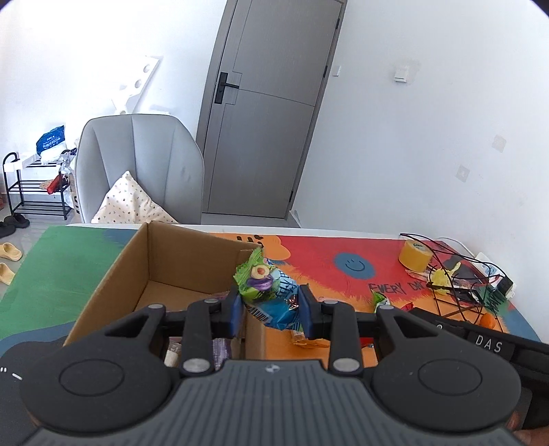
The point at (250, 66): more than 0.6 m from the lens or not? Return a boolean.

true

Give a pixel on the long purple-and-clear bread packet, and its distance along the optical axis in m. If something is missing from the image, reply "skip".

skip

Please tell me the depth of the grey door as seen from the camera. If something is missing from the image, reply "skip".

1.73 m

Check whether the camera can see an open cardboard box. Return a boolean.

true

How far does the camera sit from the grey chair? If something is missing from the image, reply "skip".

0.78 m

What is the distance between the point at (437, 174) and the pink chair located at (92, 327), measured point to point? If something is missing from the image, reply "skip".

skip

